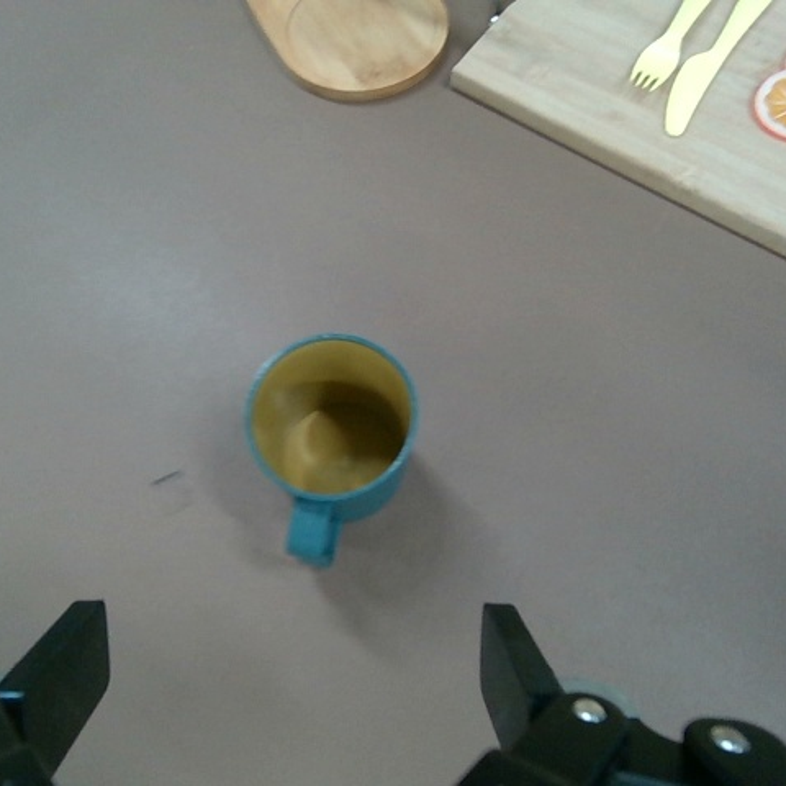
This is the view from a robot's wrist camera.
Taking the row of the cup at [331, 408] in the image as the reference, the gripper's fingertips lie below it.
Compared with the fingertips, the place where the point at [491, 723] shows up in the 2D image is lower.
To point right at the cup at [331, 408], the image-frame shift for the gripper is up.
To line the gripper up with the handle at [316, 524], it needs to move 0.2 centimetres right.
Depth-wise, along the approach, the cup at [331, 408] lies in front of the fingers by 23.5 centimetres.
